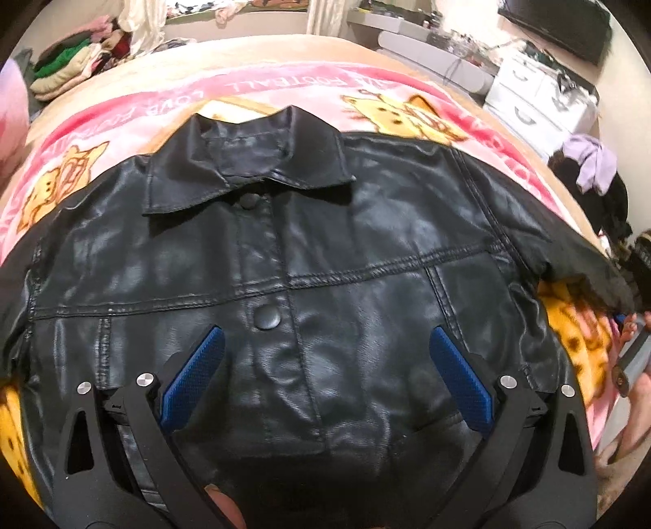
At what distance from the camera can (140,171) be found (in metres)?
0.186

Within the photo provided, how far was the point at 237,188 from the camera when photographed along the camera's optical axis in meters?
0.191

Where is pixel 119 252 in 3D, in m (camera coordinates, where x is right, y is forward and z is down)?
(-0.163, 0.149, -0.005)

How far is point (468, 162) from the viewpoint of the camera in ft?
0.740

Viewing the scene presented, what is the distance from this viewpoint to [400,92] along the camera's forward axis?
421 millimetres

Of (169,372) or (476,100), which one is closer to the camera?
(169,372)

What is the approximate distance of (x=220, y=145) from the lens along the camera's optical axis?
0.735ft

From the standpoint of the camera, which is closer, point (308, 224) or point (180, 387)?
point (180, 387)

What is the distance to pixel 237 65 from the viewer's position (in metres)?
0.499

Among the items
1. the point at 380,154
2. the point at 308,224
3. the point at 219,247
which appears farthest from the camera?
the point at 380,154

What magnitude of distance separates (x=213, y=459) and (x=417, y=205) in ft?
0.793

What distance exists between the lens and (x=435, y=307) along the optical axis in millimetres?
164

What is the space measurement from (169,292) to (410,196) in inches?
8.35

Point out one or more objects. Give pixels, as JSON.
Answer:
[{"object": "pink cartoon-print blanket", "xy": [122, 118]}]

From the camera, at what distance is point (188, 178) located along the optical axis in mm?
183

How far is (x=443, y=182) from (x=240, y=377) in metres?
0.243

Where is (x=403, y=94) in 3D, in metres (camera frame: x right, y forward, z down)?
(0.160, 0.417, -0.339)

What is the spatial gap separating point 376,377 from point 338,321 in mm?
42
